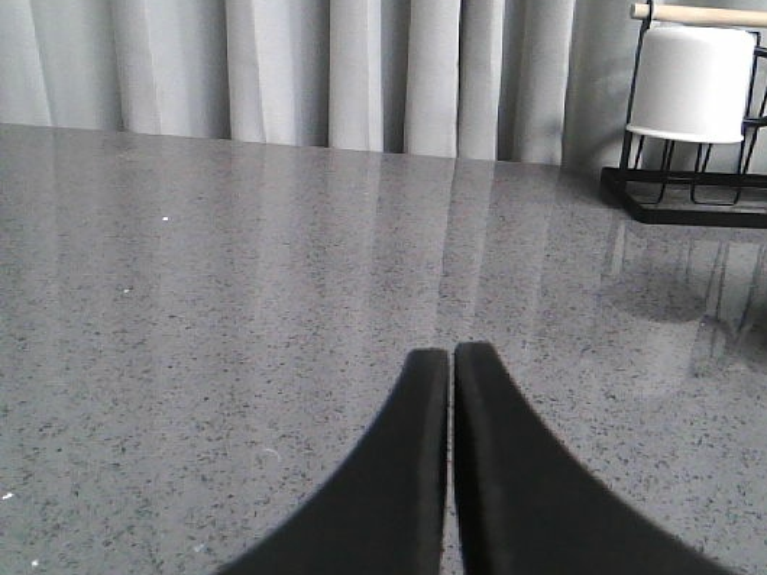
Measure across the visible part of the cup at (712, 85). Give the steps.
Physical size ≈ 9.0 cm
Edge pixels: (705, 142), (720, 27)
Size in the image = √((720 − 705)² + (142 − 27)²) = 116 px
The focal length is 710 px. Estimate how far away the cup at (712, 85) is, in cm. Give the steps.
Depth = focal length × physical size ÷ size in the image = 710 × 9.0 ÷ 116 = 55.1 cm
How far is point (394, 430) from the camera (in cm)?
8.6
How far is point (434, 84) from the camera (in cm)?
77.9
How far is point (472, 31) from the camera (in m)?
0.769
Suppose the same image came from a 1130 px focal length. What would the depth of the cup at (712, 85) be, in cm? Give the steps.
Depth = focal length × physical size ÷ size in the image = 1130 × 9.0 ÷ 116 = 87.7 cm
